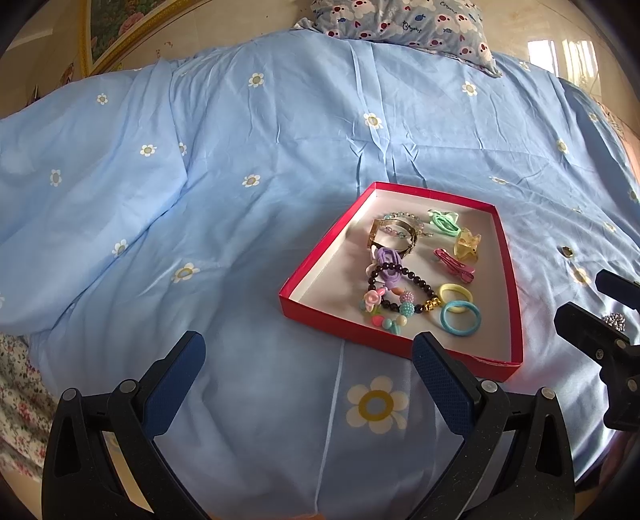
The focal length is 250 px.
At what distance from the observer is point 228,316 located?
0.844 feet

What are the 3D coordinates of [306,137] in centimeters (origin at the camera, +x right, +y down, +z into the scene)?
(-0.5, -30.4, 54.1)

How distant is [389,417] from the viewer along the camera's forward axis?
14.3 cm

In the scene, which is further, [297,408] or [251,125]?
[251,125]

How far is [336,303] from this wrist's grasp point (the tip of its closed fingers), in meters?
0.103

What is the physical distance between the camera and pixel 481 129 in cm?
44.7

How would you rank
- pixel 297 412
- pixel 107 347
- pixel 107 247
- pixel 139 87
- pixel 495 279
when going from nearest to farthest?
pixel 297 412 → pixel 495 279 → pixel 107 347 → pixel 107 247 → pixel 139 87

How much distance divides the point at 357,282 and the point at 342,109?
0.456 m

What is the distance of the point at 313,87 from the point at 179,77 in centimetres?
49.5

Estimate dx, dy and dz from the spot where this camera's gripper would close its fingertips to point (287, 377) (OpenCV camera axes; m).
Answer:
(-0.018, 0.060, 0.059)

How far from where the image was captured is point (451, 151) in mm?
476

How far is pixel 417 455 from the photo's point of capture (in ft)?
0.375

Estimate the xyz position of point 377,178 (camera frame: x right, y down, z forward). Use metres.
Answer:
(0.147, -0.179, 0.488)

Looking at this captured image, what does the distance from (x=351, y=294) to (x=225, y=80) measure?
2.247 ft

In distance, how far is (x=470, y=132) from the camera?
1.505 ft

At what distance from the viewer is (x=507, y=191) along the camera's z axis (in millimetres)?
359

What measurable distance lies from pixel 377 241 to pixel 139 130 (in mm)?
743

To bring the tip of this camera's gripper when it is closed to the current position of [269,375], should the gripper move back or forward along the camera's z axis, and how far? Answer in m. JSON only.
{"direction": "forward", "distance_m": 0.062}

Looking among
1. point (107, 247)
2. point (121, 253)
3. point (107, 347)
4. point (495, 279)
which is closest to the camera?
point (495, 279)

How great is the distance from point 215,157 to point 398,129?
0.491 metres

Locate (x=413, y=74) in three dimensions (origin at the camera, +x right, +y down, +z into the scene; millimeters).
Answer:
(272, -488, 456)

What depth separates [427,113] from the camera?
482 mm

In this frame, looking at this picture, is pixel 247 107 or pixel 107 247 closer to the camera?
pixel 107 247

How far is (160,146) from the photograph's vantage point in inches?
22.77

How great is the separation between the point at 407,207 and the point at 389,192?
0.145 ft

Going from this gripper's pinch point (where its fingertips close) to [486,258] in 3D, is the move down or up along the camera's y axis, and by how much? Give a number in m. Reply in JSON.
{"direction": "up", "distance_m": 0.040}

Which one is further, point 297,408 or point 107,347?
point 107,347
